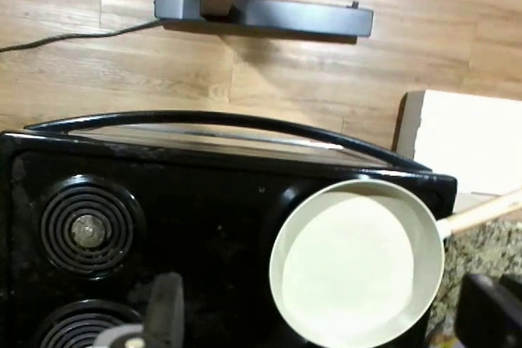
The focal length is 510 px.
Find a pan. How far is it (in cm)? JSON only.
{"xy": [356, 261], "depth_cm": 86.8}
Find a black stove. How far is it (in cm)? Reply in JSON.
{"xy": [139, 204], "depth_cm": 83.2}
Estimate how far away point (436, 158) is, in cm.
164.8
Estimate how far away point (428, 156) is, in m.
1.643
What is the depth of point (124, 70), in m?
1.622
